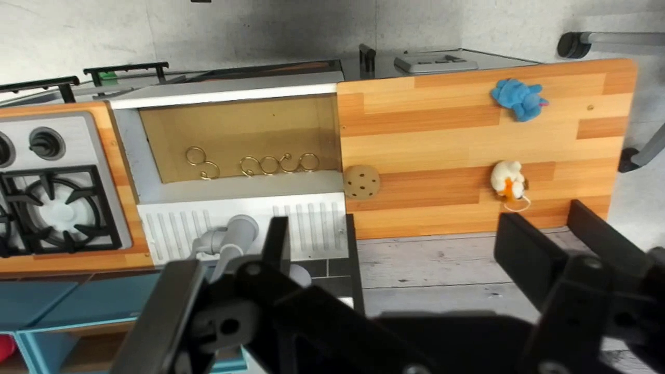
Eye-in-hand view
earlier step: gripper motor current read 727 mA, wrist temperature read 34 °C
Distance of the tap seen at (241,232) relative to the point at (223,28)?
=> 723 millimetres
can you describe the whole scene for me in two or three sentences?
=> a toy kitchen is seen from above, with a stove on the left, a sink in the middle and a wood-patterned counter on the right. some gold-coloured rings or hooks lie in the sink, and two small soft toys and a round, dotted brown piece are on the counter. dark gripper parts show along the bottom of the view.
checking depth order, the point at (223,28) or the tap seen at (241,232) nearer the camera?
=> The tap seen at (241,232)
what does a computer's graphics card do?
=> it processes and renders the images that get shown on the screen.
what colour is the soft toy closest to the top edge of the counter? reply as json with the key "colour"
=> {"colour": "blue"}
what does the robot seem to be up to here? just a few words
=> handling small items in a toy kitchen
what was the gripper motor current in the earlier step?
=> the gripper motor current was 727 mA.
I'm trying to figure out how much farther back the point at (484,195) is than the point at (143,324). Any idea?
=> 478 millimetres
